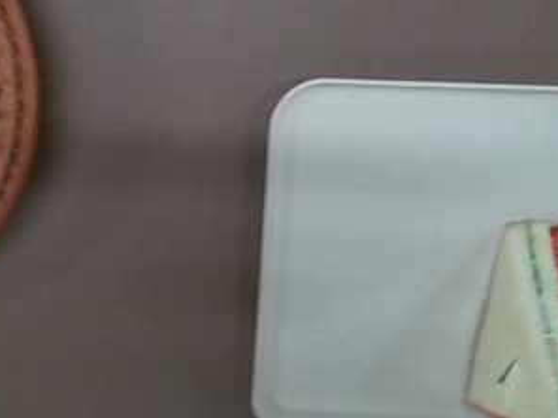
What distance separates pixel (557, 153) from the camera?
20.3 inches

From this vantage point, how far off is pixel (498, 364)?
20.5 inches

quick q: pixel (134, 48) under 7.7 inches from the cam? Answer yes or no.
no

